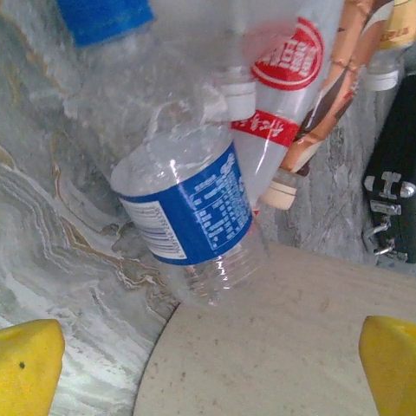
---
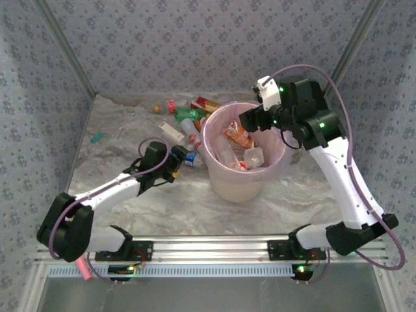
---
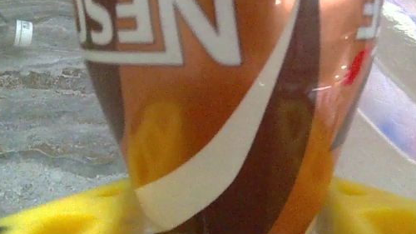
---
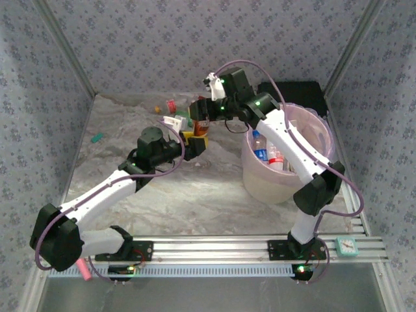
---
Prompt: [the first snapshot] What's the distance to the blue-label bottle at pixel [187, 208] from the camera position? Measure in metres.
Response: 0.14m

